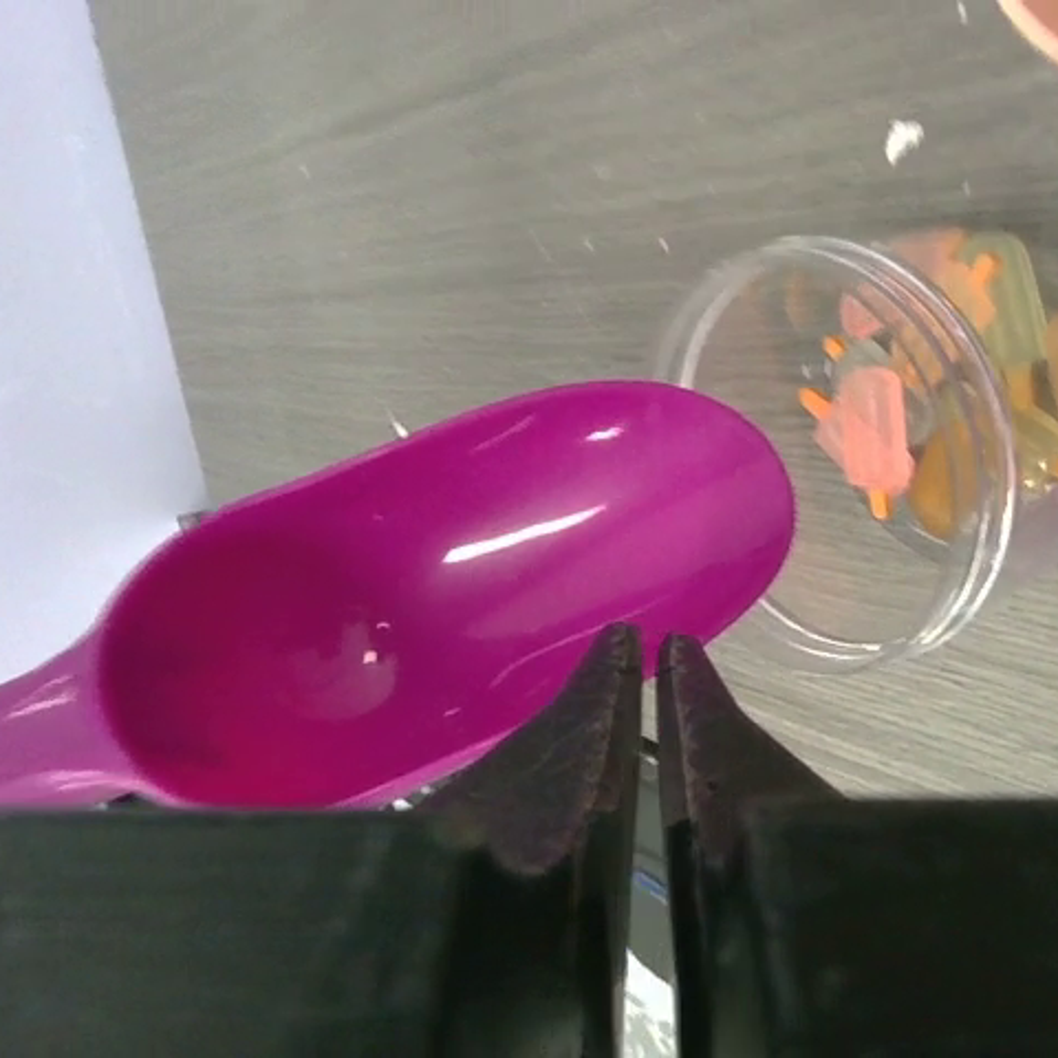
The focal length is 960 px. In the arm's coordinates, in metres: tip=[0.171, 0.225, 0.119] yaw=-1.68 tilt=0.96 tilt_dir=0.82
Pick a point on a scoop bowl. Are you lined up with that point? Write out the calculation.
Scoop bowl: at (450, 585)
Spot straight below the gripper: (1007, 511)
Offset right in the picture ≈ -0.045 m
Offset up in the picture ≈ 0.000 m
Picture right, in the arm's axes = (cos(yaw), sin(yaw)) = (cos(-1.68), sin(-1.68)) = (-0.109, -0.994)
Picture up, in the arm's axes = (-sin(yaw), cos(yaw)) = (0.994, -0.109)
Move = offset right × picture right + offset up × picture up = -0.045 × (-0.109, -0.994) + 0.000 × (0.994, -0.109) = (0.005, 0.045) m
Target = tip + move = (0.171, 0.225) + (0.005, 0.045) = (0.176, 0.270) m
Length of the move = √(0.005² + 0.045²) = 0.045 m
Lined up (within 0.02 m)? 0.045 ≥ 0.02, so no
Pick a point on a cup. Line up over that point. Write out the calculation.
Cup: at (898, 441)
Spot straight below the gripper: (1007, 511)
Offset right in the picture ≈ -0.025 m
Offset up in the picture ≈ 0.012 m
Picture right, in the arm's axes = (cos(yaw), sin(yaw)) = (cos(-1.68), sin(-1.68)) = (-0.109, -0.994)
Picture up, in the arm's axes = (-sin(yaw), cos(yaw)) = (0.994, -0.109)
Move = offset right × picture right + offset up × picture up = -0.025 × (-0.109, -0.994) + 0.012 × (0.994, -0.109) = (0.015, 0.024) m
Target = tip + move = (0.171, 0.225) + (0.015, 0.024) = (0.186, 0.249) m
Length of the move = √(0.015² + 0.024²) = 0.028 m
Lined up to begin with (within 0.02 m)? 0.028 ≥ 0.02, so no
